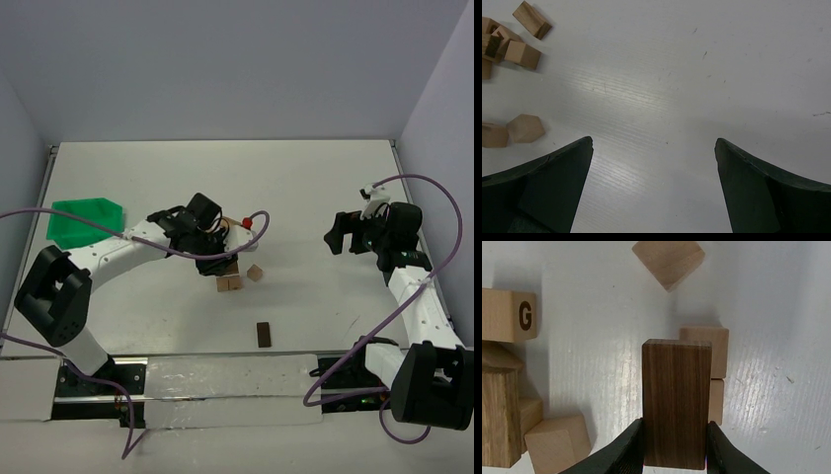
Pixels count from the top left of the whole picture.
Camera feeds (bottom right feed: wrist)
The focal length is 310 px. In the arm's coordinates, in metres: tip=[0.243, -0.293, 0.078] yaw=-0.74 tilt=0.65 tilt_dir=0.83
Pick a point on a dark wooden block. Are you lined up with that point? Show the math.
Dark wooden block: pixel (675, 402)
Where the gripper would land if it went straight down: (675, 426)
Gap right in the picture ≈ 0.001 m
Gap up in the picture ≈ 0.016 m
Picture right, in the arm's axes = (cos(yaw), sin(yaw)) = (cos(-0.74), sin(-0.74)) = (0.738, -0.674)
Picture up, in the arm's axes = (-sin(yaw), cos(yaw)) = (0.674, 0.738)
Move = gap right × picture right + gap up × picture up = 0.001 × (0.738, -0.674) + 0.016 × (0.674, 0.738) = (0.012, 0.011) m
Goal = tip + move = (0.243, -0.293) + (0.012, 0.011) = (0.255, -0.282) m
Distance to move = √(0.012² + 0.011²) = 0.016 m
Lined up (within 0.02 m)? 0.016 < 0.02, so yes
